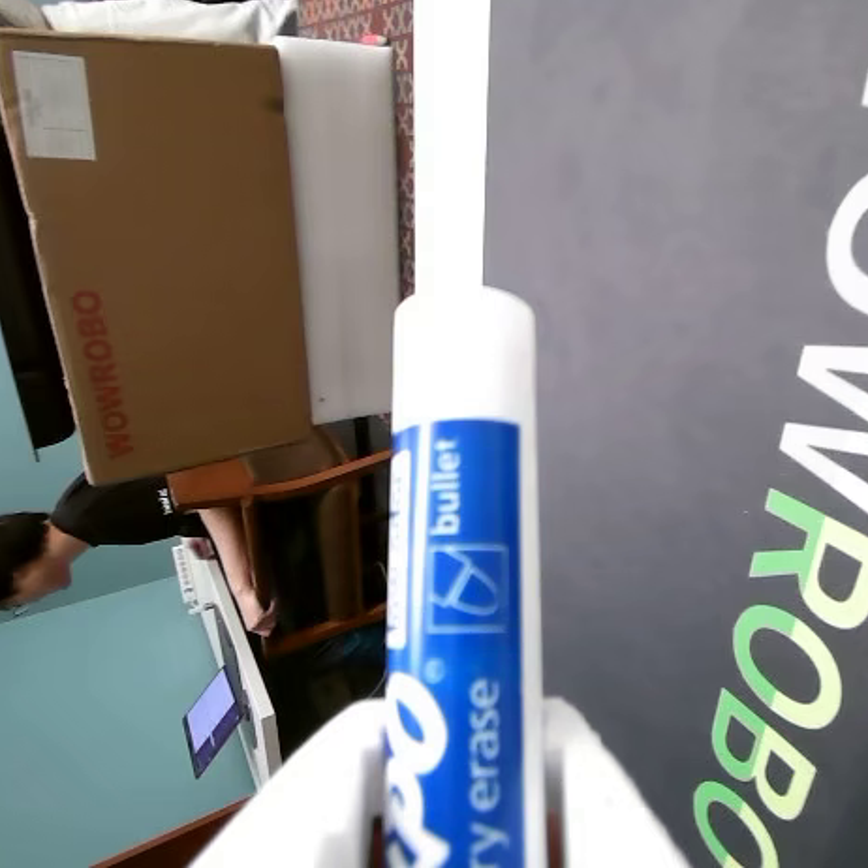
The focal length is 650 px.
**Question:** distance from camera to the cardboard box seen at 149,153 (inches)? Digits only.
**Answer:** 20.2

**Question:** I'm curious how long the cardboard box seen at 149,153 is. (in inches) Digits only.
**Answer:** 14.0

